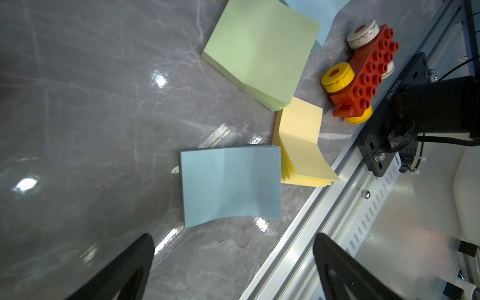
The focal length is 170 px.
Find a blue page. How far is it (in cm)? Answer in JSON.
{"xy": [230, 178], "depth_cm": 13.2}
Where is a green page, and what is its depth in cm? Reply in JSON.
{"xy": [262, 39], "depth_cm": 13.7}
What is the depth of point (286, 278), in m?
0.181
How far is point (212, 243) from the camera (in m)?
0.141
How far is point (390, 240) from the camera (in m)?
0.274
